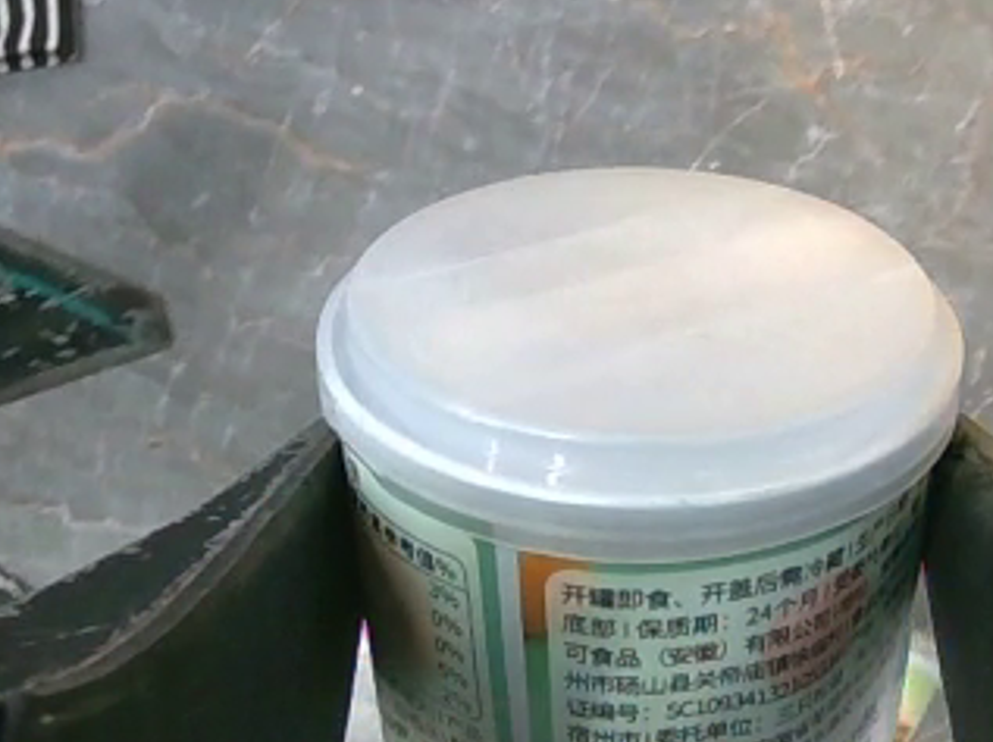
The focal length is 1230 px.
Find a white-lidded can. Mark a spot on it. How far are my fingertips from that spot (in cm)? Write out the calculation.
Where the fingertips would meet: pixel (648, 455), depth: about 14.9 cm
White-lidded can: pixel (640, 405), depth: about 11.0 cm
Forward = object depth - fingertip depth = 11.0 - 14.9 = -3.9 cm
Right of the fingertips: about 0.0 cm
Down from the fingertips: about -0.9 cm
Straight-line distance = sqrt(forward^2 + right^2 + down^2) = sqrt((-3.9)^2 + 0.0^2 + (-0.9)^2) = 4.0 cm
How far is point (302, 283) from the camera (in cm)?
43.8
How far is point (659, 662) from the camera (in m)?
0.112
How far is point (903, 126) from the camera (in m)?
0.445
